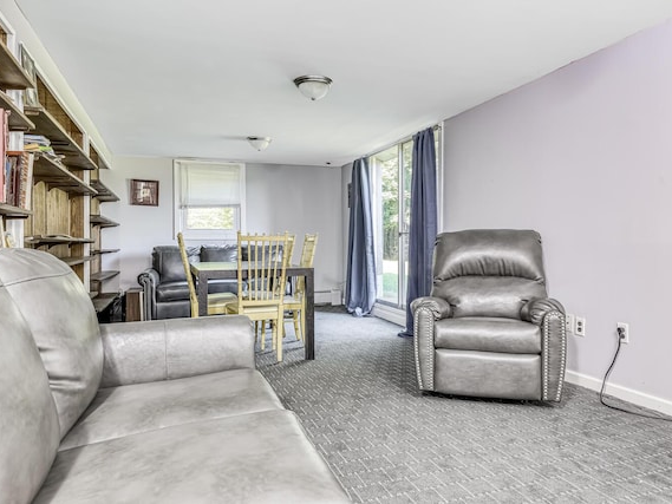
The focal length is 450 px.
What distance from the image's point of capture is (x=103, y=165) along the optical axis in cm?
544

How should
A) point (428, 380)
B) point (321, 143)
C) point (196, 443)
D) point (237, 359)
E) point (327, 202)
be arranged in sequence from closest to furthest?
1. point (196, 443)
2. point (237, 359)
3. point (428, 380)
4. point (321, 143)
5. point (327, 202)

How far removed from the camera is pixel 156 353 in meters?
1.63

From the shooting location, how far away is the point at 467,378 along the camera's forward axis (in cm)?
261

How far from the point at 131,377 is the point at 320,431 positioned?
1.02 metres

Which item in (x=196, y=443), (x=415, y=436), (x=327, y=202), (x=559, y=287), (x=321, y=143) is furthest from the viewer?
(x=327, y=202)

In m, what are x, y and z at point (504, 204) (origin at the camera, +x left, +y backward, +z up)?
(-1.38, -3.67, 0.38)

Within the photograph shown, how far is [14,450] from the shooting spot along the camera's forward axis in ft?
2.52

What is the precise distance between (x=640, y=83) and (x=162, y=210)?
18.0 feet

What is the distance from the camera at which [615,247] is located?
2766mm

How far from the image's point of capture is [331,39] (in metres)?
2.62

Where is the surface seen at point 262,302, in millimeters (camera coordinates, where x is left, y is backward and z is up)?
(585, -3642, -407)

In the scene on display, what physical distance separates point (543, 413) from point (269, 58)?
266cm

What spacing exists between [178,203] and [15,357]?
222 inches

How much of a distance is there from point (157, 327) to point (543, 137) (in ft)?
9.62

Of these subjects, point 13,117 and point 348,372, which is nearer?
point 13,117

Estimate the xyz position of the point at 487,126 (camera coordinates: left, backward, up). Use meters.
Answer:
(-1.29, -3.84, 1.07)

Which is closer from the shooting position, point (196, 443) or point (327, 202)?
point (196, 443)

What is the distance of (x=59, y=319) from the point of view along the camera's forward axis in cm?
123

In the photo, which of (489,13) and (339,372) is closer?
(489,13)

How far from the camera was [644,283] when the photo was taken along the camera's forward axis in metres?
2.60

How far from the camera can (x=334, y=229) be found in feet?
23.0

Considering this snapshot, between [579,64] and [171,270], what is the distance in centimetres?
467
